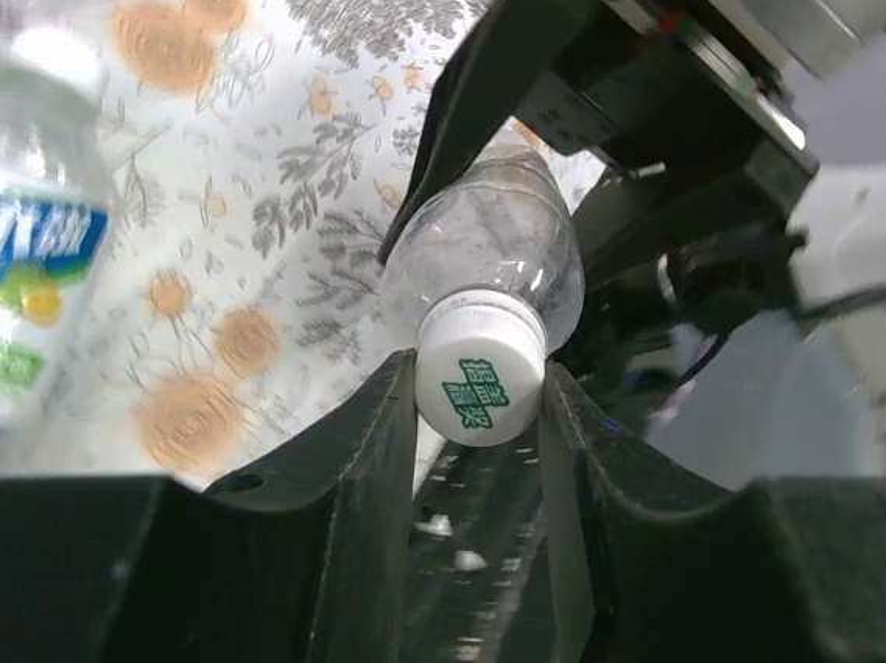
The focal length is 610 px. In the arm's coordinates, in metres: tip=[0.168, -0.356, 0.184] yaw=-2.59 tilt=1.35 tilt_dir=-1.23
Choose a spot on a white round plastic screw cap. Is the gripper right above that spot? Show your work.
White round plastic screw cap: pixel (478, 374)
Going straight down, the gripper lands at: (224, 444)
Error right in the image ≈ -0.011 m, after correcting for the viewing angle (in raw pixels, the point is right of the landing spot)
Error up in the image ≈ -0.005 m, after correcting for the viewing angle (in raw pixels, the point is above the landing spot)
Image right, in the arm's axes = (cos(yaw), sin(yaw)) = (cos(-2.59), sin(-2.59)) = (-0.852, -0.524)
Image up, in the arm's axes = (-sin(yaw), cos(yaw)) = (0.524, -0.852)
Move = error right * image right + error up * image up = -0.011 * (-0.852, -0.524) + (-0.005) * (0.524, -0.852) = (0.007, 0.010) m
Goal = tip + move = (0.168, -0.356) + (0.007, 0.010) = (0.175, -0.346) m
Length of the move = sqrt(0.007^2 + 0.010^2) = 0.012 m
Lined up (within 0.02 m)? 0.012 < 0.02, so yes
